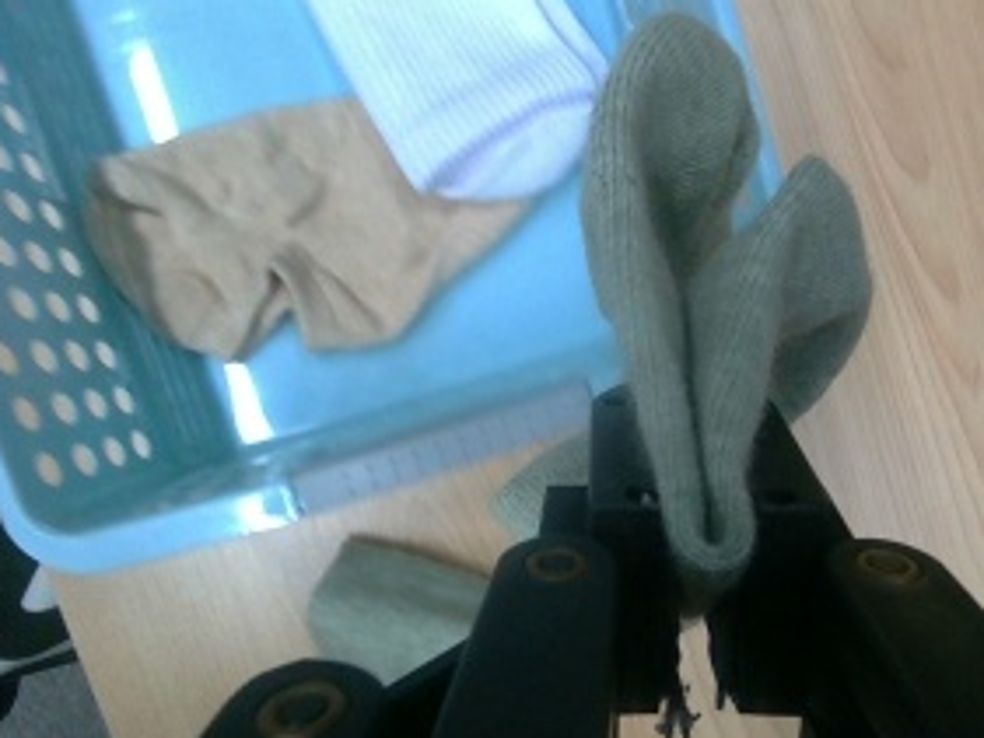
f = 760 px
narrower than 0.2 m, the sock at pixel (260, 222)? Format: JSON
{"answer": true}
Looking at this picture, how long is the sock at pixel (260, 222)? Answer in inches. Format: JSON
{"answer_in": 4.7}
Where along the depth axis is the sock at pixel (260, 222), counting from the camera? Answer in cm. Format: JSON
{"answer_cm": 25.3}
